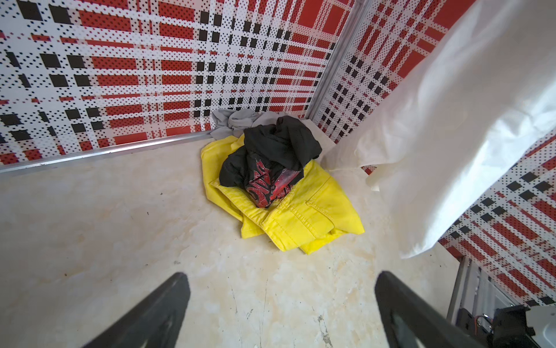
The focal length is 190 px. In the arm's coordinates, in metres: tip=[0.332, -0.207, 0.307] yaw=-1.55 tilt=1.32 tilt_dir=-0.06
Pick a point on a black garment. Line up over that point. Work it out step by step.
Black garment: at (271, 157)
Spot straight below the gripper: below the picture
Error right in the picture: about 0.029 m
Error up in the picture: about 0.292 m
Picture right, in the arm's axes = (cos(yaw), sin(yaw)) = (cos(-1.55), sin(-1.55)) = (0.021, -1.000)
Picture up, in the arm's axes = (-sin(yaw), cos(yaw)) = (1.000, 0.021)
Move = error right * picture right + error up * picture up = 0.029 * (0.021, -1.000) + 0.292 * (1.000, 0.021) = (0.293, -0.023) m
New position = tip + move = (0.332, -0.207) + (0.293, -0.023) = (0.625, -0.230) m
Distance to move = sqrt(0.293^2 + (-0.023)^2) = 0.294 m
Already lined up (within 0.02 m)? 0.294 >= 0.02, so no
